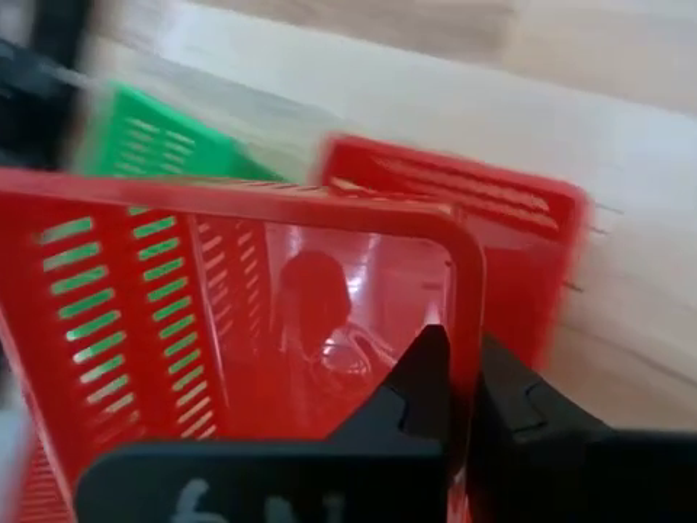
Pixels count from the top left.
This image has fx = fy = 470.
**Question:** Find which of the spot at <298, 278> and the spot at <53, 281> lies farther from the camera.
A. the spot at <53, 281>
B. the spot at <298, 278>
**Answer:** B. the spot at <298, 278>

**Question:** The spot at <465, 153> or the spot at <626, 298>, which one's closer?
A. the spot at <465, 153>
B. the spot at <626, 298>
**Answer:** B. the spot at <626, 298>

**Question:** What margin of depth does the spot at <289, 269> have over the spot at <275, 477>?
A. 6.9 cm
B. 13.5 cm
C. 3.6 cm
**Answer:** B. 13.5 cm

**Question:** the depth at the spot at <587, 175>?
A. 20.1 cm
B. 10.0 cm
**Answer:** A. 20.1 cm

**Question:** Length of the straight line joining the spot at <298, 278> and the spot at <275, 477>?
A. 3.9 cm
B. 13.6 cm
C. 2.1 cm
D. 7.3 cm
**Answer:** B. 13.6 cm

